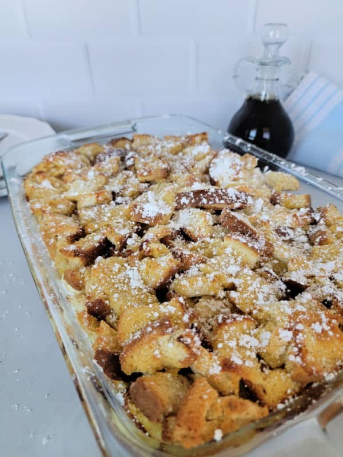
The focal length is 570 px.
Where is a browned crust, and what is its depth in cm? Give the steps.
Location: (213, 199)
Endpoints: (175, 199), (251, 198)
Apparent size = sqrt((251 - 175)**2 + (199 - 198)**2) = 76 px
Actual size ~ 6.6 cm
Distance from the camera = focal length * actual size / apparent size = 570 * 6.6 / 76 = 49.5 cm
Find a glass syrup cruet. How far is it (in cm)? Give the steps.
Location: (264, 97)
Endpoints: (263, 148), (267, 24)
Apparent size = sqrt((267 - 263)**2 + (148 - 24)**2) = 124 px
Actual size ~ 13.8 cm
Distance from the camera = focal length * actual size / apparent size = 570 * 13.8 / 124 = 63.4 cm
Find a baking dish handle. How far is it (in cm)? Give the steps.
Location: (99, 132)
Endpoints: (63, 138), (135, 126)
Apparent size = sqrt((135 - 63)**2 + (138 - 126)**2) = 73 px
Actual size ~ 8.1 cm
Distance from the camera = focal length * actual size / apparent size = 570 * 8.1 / 73 = 63.2 cm
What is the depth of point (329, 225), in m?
0.491
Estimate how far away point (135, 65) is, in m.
0.709
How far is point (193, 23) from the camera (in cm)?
68.1
